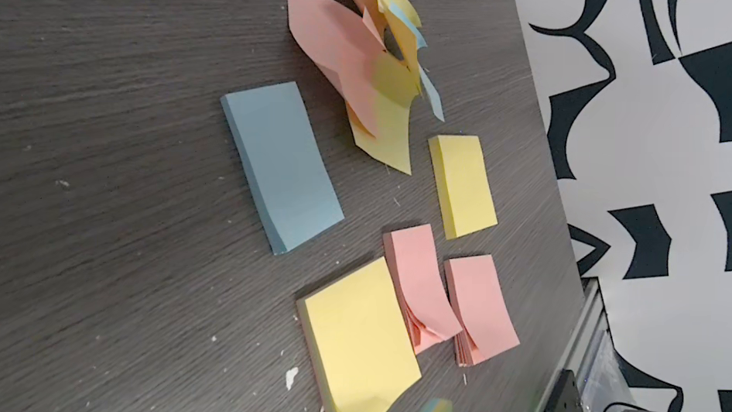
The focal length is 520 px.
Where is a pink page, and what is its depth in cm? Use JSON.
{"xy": [432, 320], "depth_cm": 35.3}
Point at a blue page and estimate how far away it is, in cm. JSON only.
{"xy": [292, 191], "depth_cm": 26.9}
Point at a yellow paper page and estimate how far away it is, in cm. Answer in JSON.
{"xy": [468, 211], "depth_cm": 43.1}
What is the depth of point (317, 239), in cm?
29.0
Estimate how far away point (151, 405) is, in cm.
19.8
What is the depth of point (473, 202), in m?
0.440
